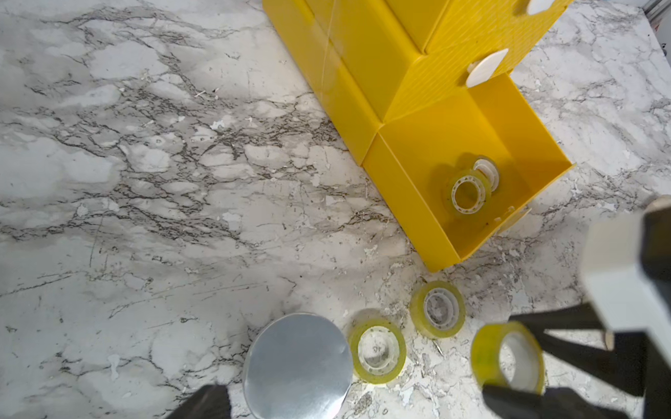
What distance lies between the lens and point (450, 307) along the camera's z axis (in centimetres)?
31.0

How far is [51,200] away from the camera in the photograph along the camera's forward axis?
29.1cm

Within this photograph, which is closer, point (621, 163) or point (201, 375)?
point (201, 375)

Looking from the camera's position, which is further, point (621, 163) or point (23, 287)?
point (621, 163)

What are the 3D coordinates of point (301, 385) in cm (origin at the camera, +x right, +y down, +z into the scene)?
(-1.8, 9.4, 20.1)

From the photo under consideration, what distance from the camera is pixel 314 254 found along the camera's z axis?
12.37 inches

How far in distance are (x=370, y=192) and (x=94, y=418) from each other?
0.849ft

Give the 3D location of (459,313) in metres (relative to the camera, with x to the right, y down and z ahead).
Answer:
(0.114, 0.089, 0.299)

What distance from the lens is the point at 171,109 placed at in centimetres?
33.5

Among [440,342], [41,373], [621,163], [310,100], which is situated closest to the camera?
[41,373]

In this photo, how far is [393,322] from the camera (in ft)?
1.00

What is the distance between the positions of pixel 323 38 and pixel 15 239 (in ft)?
0.88

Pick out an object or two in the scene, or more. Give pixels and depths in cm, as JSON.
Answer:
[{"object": "foil-lidded jar", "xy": [297, 372], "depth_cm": 20.3}, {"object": "veined marble table", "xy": [102, 160], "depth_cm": 30.8}]

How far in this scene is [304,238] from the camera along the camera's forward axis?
0.32 m

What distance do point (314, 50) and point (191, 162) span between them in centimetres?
14.4

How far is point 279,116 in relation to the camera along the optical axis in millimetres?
354

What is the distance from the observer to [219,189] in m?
0.32

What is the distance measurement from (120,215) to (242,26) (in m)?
0.22
